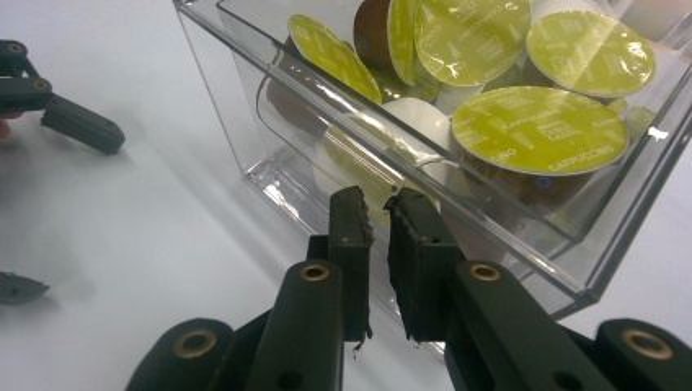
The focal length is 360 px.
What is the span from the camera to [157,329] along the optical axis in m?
0.172

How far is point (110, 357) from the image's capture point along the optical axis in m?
0.165

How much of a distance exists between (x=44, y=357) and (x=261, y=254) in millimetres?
108

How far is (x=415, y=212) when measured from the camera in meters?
0.088

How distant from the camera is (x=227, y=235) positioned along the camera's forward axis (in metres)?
0.199

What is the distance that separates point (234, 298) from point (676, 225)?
25.4 cm

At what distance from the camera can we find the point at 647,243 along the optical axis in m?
0.200

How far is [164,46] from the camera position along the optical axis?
28.8 cm

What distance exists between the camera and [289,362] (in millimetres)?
51

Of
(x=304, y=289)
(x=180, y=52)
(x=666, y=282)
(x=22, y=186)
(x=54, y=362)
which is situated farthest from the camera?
(x=180, y=52)

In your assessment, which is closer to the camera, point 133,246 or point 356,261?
point 356,261

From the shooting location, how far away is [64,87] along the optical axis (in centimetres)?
26.1

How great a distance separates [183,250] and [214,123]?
94 millimetres

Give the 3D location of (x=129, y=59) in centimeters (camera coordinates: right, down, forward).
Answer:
(-17.1, -10.8, 28.0)

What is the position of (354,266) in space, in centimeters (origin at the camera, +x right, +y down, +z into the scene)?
(0.2, 1.6, 7.8)

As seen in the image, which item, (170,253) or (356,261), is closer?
(356,261)

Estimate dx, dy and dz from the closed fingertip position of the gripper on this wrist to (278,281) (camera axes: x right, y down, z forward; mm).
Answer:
(-44, 39, 73)

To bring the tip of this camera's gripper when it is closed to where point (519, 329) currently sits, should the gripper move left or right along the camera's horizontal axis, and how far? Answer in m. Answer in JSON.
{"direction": "right", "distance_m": 0.019}

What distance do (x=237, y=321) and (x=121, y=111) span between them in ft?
0.582

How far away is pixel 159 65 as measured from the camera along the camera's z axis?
275 mm

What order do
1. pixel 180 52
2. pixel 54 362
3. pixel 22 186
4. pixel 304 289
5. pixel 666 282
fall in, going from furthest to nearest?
pixel 180 52
pixel 22 186
pixel 666 282
pixel 54 362
pixel 304 289

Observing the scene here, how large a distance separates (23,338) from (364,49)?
0.217 metres

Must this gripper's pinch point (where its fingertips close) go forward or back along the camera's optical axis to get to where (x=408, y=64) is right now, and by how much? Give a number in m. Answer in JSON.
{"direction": "forward", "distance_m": 0.062}

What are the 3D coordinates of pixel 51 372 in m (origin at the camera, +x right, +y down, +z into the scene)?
(-0.135, 0.082, 0.162)

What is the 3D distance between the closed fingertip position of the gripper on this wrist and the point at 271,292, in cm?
9.5

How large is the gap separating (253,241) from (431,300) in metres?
0.139

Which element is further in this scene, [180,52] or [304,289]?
[180,52]
